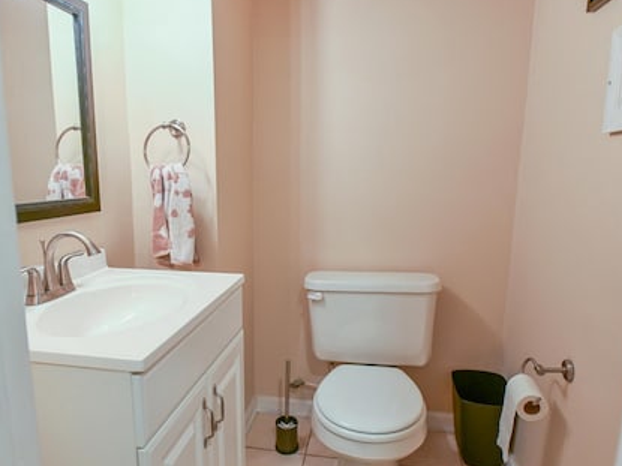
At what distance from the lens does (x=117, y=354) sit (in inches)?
30.9

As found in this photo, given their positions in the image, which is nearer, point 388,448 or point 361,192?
point 388,448

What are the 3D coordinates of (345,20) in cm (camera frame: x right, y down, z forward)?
(14, -88, 187)

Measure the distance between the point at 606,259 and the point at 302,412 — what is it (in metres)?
1.49

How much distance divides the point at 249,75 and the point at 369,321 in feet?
3.82

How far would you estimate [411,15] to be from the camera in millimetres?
1850

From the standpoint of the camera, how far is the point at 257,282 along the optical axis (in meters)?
2.06

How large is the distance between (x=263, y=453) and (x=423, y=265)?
3.54 feet

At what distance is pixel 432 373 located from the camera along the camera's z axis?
80.7 inches

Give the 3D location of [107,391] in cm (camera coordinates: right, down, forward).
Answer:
(-39, 30, 79)

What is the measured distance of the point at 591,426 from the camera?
117 cm

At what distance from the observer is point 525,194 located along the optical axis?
181cm

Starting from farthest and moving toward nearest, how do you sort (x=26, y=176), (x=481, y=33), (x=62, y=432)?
(x=481, y=33), (x=26, y=176), (x=62, y=432)

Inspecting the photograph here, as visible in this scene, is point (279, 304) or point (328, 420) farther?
point (279, 304)

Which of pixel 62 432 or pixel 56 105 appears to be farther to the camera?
pixel 56 105

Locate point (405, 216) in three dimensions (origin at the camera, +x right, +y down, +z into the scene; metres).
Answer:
(0.40, -0.07, 1.95)

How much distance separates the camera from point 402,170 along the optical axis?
1.93 meters

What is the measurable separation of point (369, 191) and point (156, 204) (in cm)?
92

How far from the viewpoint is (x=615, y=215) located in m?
1.13

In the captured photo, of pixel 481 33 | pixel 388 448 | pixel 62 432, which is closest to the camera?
pixel 62 432

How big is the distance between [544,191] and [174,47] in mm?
1391

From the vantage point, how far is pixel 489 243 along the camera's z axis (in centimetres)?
193

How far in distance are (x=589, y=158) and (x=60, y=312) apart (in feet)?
4.86
